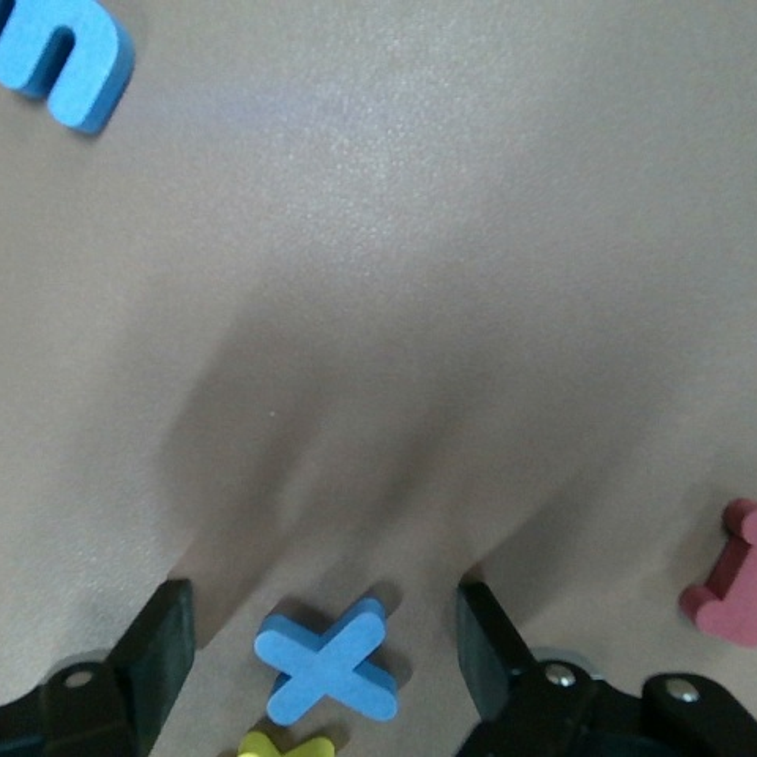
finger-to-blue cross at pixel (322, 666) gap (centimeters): 2
